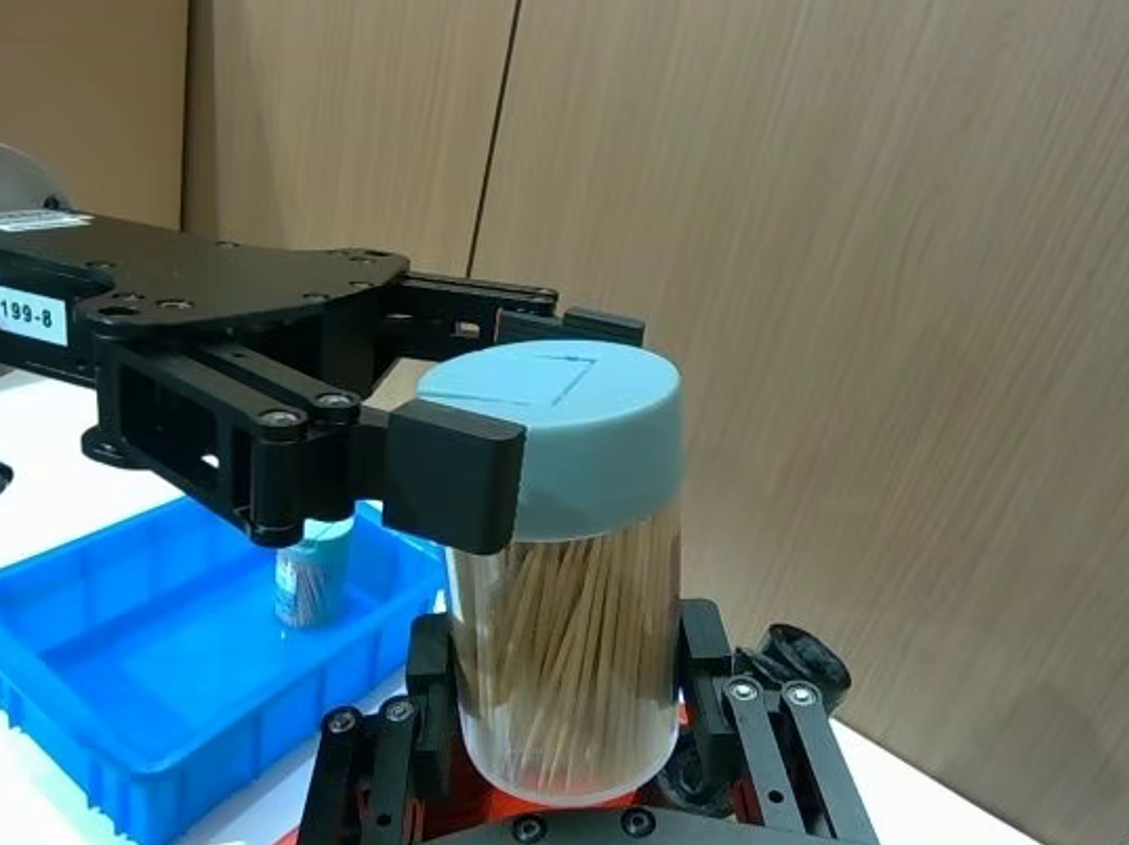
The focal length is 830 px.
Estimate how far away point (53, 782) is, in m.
0.430
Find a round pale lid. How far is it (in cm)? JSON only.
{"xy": [596, 404], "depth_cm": 12.4}
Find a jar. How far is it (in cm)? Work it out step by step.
Pixel: (562, 619)
Edge pixels: (452, 577), (678, 568)
Size in the image = √((678 - 452)² + (577 - 568)²) = 226 px
Physical size ≈ 3.8 cm
Distance from the camera = focal length × physical size / size in the image = 830 × 3.8 / 226 = 14.0 cm
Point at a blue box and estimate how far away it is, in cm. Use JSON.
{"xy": [137, 652], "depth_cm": 51.5}
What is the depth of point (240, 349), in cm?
13.7
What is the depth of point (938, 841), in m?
0.525
